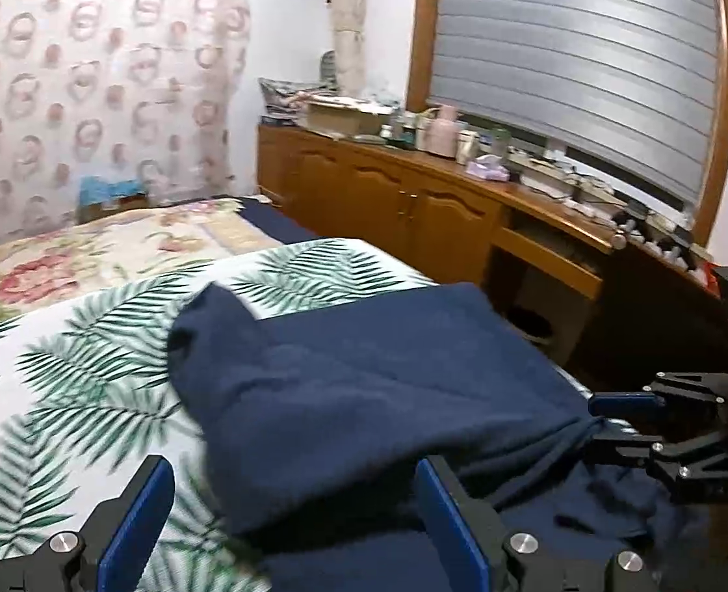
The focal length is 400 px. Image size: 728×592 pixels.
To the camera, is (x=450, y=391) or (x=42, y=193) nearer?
(x=450, y=391)

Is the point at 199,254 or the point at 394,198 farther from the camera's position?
the point at 394,198

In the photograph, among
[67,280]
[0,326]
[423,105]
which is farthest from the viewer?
[423,105]

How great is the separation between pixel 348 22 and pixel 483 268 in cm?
145.9

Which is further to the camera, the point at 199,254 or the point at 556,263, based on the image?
the point at 556,263

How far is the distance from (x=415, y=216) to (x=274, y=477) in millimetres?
1428

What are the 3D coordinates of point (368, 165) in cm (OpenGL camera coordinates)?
(3.4, 53.6, -159.8)

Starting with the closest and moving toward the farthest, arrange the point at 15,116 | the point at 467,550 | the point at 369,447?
the point at 467,550 < the point at 369,447 < the point at 15,116

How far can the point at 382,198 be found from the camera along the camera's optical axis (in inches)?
62.83

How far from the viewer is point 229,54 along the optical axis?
171.1 cm

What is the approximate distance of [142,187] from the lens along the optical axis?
5.615 feet

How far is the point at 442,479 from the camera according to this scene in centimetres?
9.5

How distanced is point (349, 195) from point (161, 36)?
1.207m

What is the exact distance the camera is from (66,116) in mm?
1312

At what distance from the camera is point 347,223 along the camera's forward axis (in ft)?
5.794

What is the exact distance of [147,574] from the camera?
123 millimetres

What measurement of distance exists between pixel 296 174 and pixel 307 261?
163.4 centimetres

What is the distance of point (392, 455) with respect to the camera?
0.155 metres

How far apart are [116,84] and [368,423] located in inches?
77.75

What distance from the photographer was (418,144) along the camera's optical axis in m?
1.738

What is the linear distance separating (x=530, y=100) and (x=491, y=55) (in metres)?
0.275

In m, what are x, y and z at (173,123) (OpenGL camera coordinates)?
(-0.878, 0.885, -1.692)

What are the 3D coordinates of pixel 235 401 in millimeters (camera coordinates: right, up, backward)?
(-61, -49, -179)
